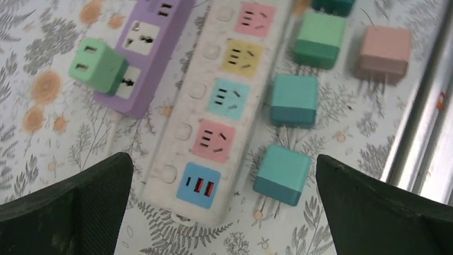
How far is the fingertip position from the purple socket block located at (152, 64), in mm? Roughly is fine.
Answer:
191mm.
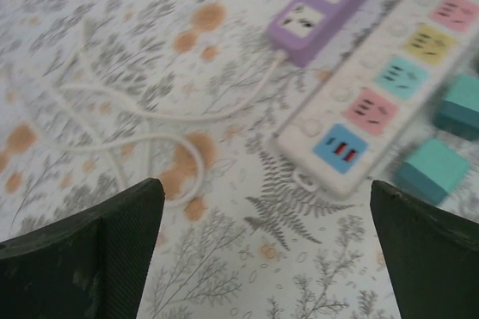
How far is the fingertip position from the purple socket strip located at (306, 24), in mm? Roughly is fine.
Answer:
233mm.
